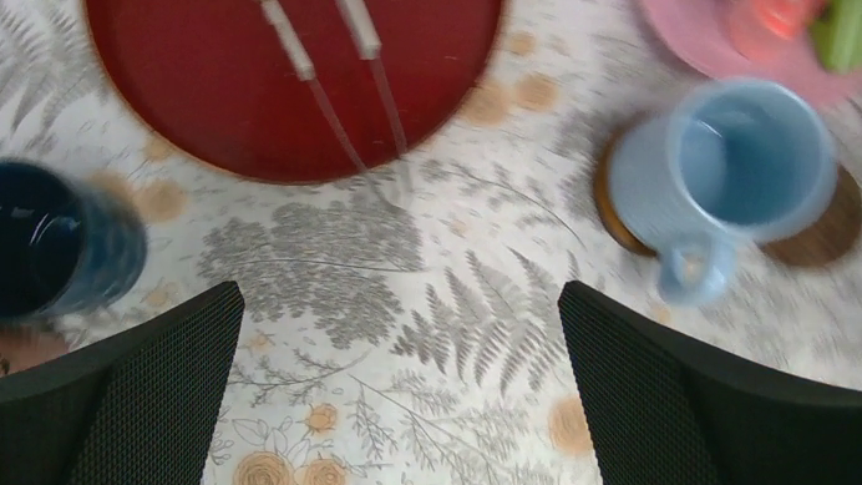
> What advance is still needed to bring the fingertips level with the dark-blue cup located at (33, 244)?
About 133 mm.
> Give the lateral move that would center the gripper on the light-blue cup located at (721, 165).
Roughly 221 mm right.
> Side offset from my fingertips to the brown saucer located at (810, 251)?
Probably 293 mm right.
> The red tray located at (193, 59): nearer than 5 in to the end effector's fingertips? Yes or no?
No.
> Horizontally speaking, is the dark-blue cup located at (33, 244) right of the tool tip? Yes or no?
No.
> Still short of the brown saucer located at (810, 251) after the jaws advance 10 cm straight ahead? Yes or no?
Yes.
